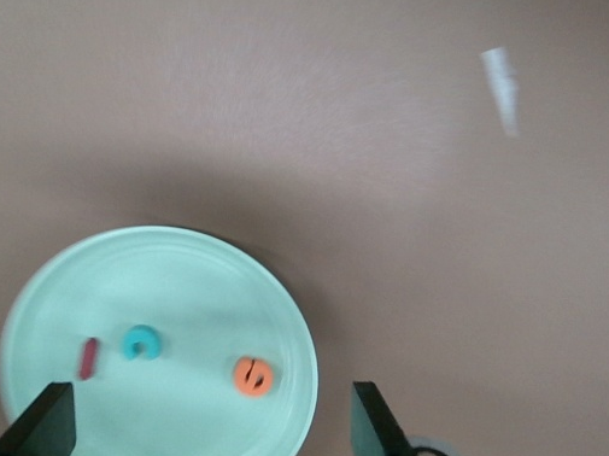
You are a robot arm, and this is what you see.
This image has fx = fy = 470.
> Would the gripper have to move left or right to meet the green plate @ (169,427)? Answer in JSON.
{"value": "left"}
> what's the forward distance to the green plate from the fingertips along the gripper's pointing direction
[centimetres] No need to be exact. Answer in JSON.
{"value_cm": 15}
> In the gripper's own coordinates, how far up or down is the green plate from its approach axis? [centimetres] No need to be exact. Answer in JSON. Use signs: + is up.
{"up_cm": -10}
